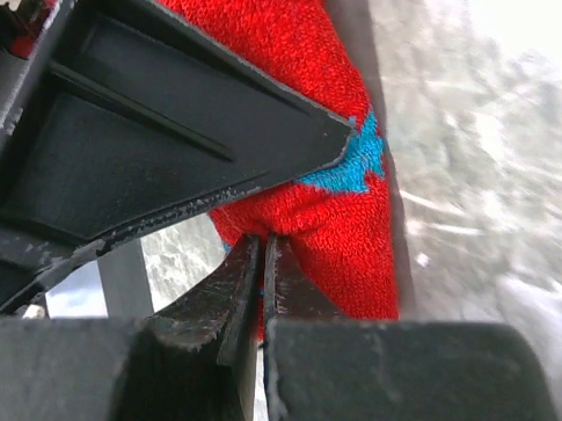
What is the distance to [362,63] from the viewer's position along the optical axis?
5.64 inches

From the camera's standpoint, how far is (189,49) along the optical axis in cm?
11.0

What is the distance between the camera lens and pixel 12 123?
0.299 feet

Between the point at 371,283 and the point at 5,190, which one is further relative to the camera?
the point at 371,283

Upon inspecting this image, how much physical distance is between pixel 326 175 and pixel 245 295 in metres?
0.050

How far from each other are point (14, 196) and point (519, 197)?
120 mm

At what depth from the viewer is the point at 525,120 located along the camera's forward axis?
106mm

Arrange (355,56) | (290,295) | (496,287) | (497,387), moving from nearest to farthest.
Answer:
(497,387)
(290,295)
(496,287)
(355,56)

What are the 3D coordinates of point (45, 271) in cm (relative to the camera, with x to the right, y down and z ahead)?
(-5.2, 1.3, 10.1)

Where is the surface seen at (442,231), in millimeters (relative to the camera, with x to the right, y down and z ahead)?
(46, 6, 131)

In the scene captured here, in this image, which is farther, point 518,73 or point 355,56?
point 355,56

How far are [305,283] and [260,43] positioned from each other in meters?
0.066

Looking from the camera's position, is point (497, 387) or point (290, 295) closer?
point (497, 387)

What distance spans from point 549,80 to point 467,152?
0.087ft

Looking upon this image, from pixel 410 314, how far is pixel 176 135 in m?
0.091

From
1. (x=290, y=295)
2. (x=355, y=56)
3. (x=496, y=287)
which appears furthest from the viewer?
(x=355, y=56)

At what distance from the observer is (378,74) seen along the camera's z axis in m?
0.139

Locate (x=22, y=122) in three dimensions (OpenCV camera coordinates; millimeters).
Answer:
(-54, -18, 94)

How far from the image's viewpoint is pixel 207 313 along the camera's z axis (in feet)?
0.267

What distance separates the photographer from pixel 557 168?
0.103 metres

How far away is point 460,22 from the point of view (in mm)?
114

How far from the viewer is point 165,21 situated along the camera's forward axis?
0.330ft

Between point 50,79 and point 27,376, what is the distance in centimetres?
8.2
